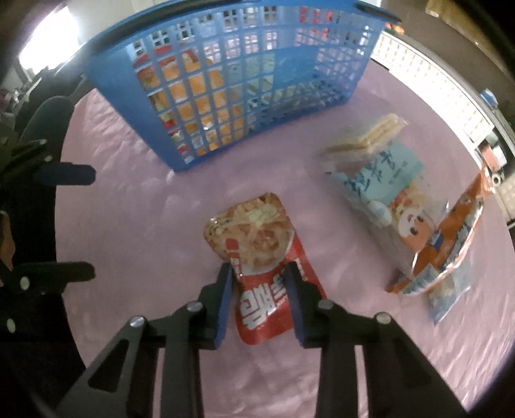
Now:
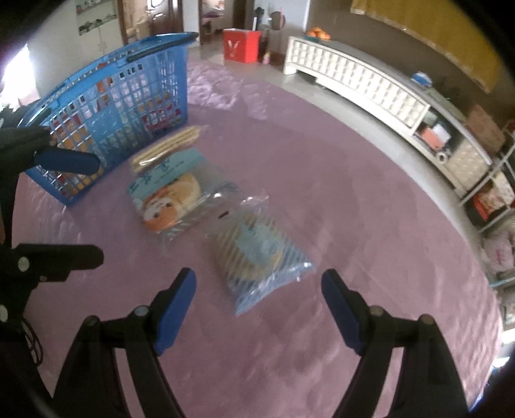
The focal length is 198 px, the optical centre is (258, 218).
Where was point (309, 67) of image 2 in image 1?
[383, 57]
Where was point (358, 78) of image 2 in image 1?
[431, 80]
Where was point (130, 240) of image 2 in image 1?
[336, 247]
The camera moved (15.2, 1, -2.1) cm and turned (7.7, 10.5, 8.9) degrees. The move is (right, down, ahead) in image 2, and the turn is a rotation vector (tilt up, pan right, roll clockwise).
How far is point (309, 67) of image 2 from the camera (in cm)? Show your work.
In image 1: (383, 57)
Lens distortion: too large to triangulate
Estimated depth: about 114.8 cm
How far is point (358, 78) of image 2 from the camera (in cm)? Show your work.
In image 1: (431, 80)
Lens distortion: too large to triangulate
Estimated depth: about 94.9 cm
